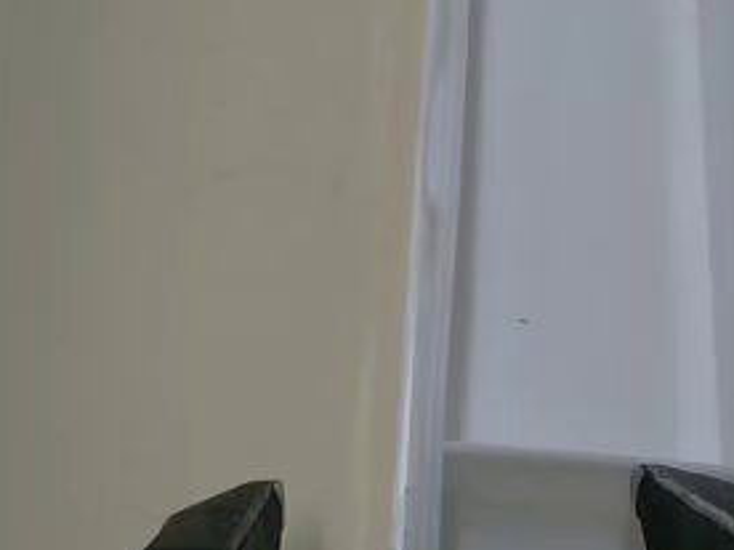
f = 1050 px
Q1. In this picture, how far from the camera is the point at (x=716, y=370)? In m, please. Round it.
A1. 0.13m

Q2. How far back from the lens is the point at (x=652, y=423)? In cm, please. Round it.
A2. 12cm

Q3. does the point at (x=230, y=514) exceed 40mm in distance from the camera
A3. Yes

